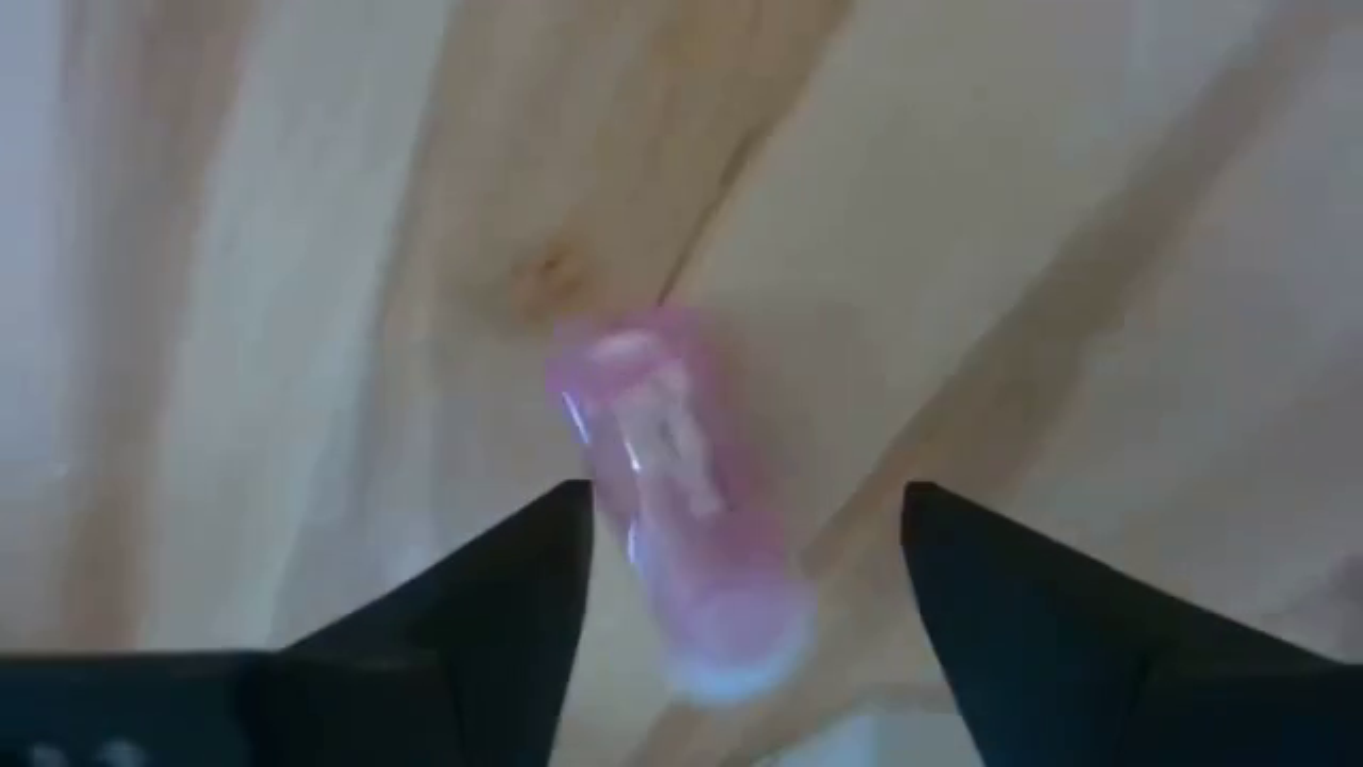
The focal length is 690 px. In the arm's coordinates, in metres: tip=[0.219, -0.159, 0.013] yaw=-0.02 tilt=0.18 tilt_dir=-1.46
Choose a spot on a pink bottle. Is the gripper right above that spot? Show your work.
Pink bottle: pixel (680, 495)
Where the gripper would land: (744, 466)
Offset right in the image ≈ -0.011 m
Offset up in the image ≈ -0.004 m
Image right, in the arm's axes = (cos(yaw), sin(yaw)) = (cos(-0.02), sin(-0.02)) = (1.000, -0.020)
Image up, in the arm's axes = (-sin(yaw), cos(yaw)) = (0.020, 1.000)
Move = offset right × image right + offset up × image up = -0.011 × (1.000, -0.020) + (-0.004) × (0.020, 1.000) = (-0.011, -0.004) m
Goal = tip + move = (0.219, -0.159) + (-0.011, -0.004) = (0.208, -0.163) m
Distance to move = √((-0.011)² + (-0.004)²) = 0.012 m
Lined up (within 0.02 m)? 0.012 < 0.02, so yes
